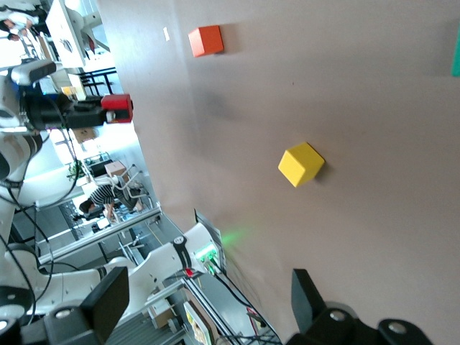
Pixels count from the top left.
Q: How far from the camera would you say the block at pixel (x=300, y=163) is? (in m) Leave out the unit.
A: 0.438
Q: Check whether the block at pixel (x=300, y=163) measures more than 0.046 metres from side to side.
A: Yes
